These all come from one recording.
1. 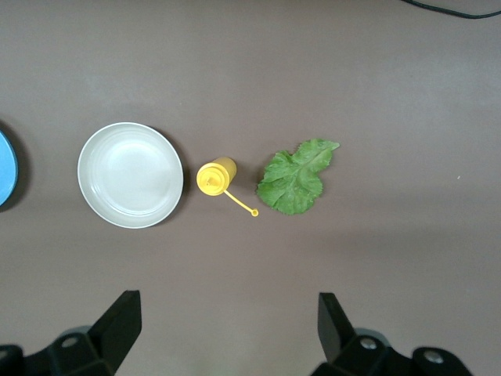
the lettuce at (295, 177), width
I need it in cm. 10.5 centimeters
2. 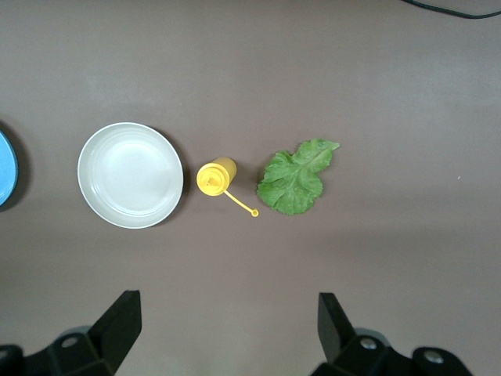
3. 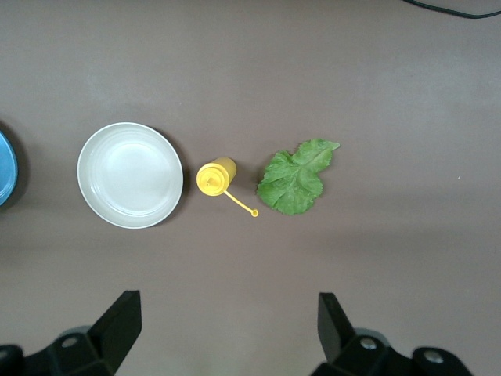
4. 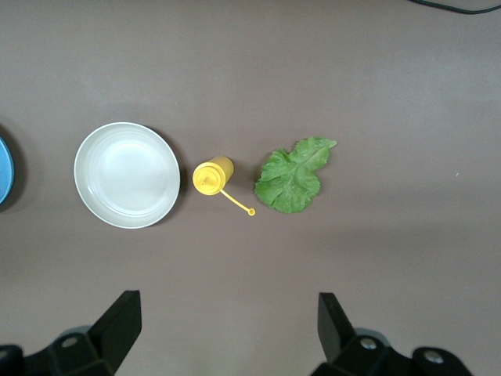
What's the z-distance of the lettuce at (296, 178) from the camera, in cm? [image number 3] 56.7 centimeters
